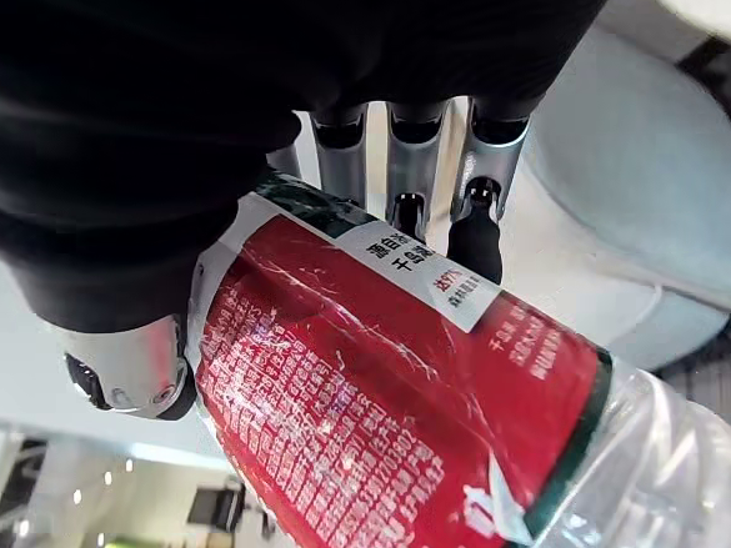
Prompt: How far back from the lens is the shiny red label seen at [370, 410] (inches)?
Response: Looks like 2.7 inches.

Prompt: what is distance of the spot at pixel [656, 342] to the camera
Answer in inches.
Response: Estimated at 17.8 inches.

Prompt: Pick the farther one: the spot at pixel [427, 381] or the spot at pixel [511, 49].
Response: The spot at pixel [511, 49], I'd say.

